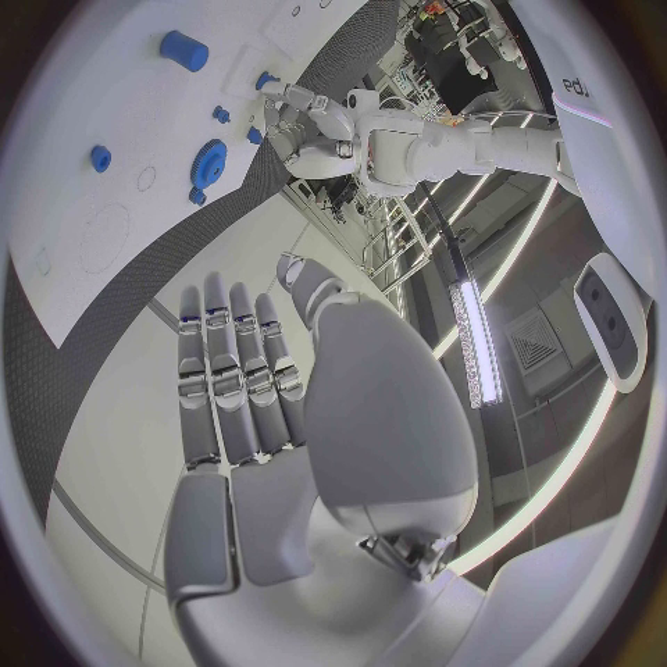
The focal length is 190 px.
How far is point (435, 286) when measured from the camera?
9.472 feet

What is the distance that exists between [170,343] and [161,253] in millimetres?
532

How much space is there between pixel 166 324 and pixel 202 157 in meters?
0.675

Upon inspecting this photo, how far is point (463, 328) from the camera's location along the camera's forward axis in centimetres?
58.7

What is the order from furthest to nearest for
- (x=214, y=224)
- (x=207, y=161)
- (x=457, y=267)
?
(x=457, y=267) > (x=214, y=224) > (x=207, y=161)

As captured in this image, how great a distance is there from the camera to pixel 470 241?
2795mm

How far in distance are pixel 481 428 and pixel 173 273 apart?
3.238 metres

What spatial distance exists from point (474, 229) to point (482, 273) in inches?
33.88

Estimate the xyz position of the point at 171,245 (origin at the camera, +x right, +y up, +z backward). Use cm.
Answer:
(-28.4, 13.0, -26.1)

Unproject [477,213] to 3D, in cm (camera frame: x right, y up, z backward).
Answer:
(286.5, 184.2, -264.2)

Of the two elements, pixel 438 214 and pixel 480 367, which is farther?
pixel 438 214

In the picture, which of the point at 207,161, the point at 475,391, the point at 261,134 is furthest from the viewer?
the point at 475,391

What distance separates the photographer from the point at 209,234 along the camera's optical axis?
0.402 meters

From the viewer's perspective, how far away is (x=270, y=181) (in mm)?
544

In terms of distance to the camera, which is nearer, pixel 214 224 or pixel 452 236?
pixel 214 224

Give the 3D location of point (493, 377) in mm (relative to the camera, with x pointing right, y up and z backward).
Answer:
(541, -113, -465)

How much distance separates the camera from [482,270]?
2429 mm

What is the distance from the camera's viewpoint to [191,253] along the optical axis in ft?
1.209

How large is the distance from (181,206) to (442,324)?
3.191 metres

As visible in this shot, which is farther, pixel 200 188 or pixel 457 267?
pixel 457 267

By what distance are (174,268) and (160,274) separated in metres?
0.054

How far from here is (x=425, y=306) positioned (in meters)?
2.949

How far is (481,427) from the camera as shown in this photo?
2006 mm
